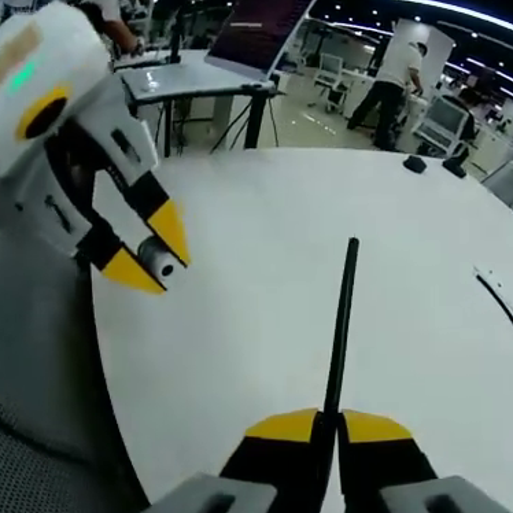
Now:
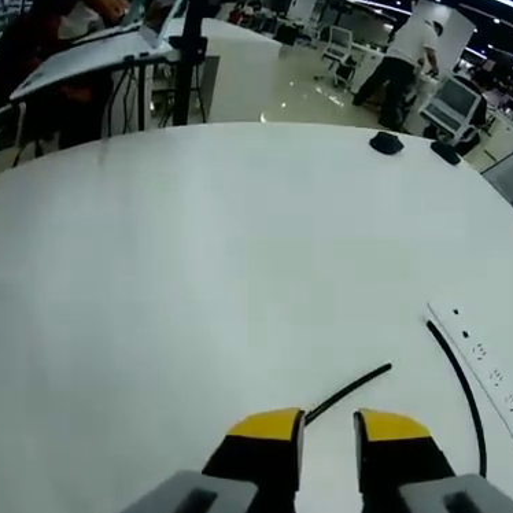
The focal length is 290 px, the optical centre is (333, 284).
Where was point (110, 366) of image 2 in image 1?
[307, 301]
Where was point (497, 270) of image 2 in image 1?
[508, 251]
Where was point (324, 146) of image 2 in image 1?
[375, 168]
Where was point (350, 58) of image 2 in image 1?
[341, 84]
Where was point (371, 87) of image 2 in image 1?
[363, 111]
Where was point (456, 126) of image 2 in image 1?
[447, 143]
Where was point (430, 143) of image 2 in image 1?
[441, 161]
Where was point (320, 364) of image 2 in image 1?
[429, 295]
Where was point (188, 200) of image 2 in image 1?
[311, 202]
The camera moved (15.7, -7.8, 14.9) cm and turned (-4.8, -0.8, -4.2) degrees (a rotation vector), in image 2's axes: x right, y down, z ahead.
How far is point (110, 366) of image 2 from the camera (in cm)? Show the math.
Match in image 1: (307, 301)
Lens distortion: too large to triangulate
Depth ~ 17.8 cm
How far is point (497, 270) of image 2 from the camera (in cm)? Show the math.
Match in image 1: (508, 251)
Lens distortion: too large to triangulate
Depth ~ 46.7 cm
